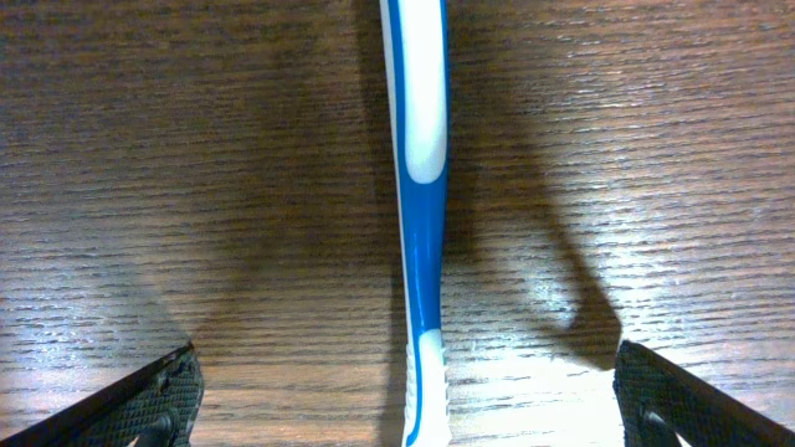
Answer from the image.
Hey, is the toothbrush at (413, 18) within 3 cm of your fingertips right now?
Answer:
No.
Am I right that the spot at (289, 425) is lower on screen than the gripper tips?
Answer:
Yes.
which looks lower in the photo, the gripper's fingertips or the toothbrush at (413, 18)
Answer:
The gripper's fingertips.
